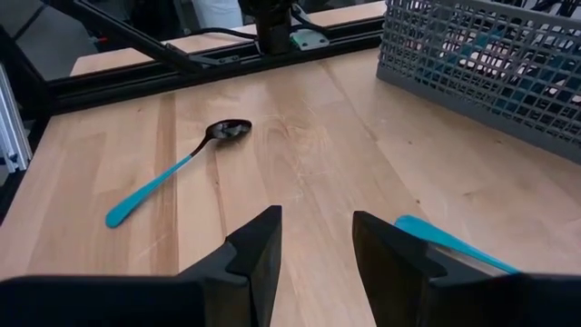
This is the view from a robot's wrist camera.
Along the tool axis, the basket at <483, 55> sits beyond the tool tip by 25 cm.
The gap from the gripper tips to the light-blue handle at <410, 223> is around 19 cm.
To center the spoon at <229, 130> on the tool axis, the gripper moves 9 cm to the left and 3 cm down.
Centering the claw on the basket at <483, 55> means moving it 20 cm to the right and 6 cm up.
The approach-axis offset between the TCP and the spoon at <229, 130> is 26 cm.
